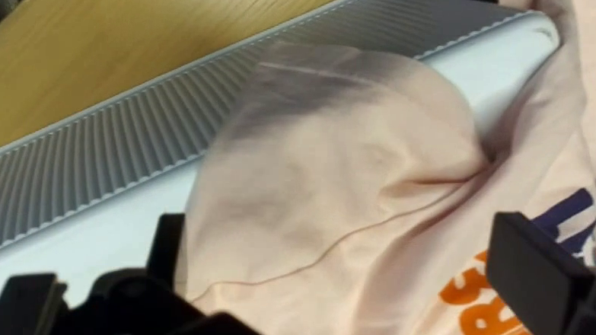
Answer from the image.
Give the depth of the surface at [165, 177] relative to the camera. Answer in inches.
roughly 9.8in
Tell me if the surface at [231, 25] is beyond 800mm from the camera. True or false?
false
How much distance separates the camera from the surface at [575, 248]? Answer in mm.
roughly 308mm
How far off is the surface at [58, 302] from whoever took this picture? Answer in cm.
roughly 10.6cm
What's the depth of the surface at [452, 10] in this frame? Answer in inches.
roughly 12.2in
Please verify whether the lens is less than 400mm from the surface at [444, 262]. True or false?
true
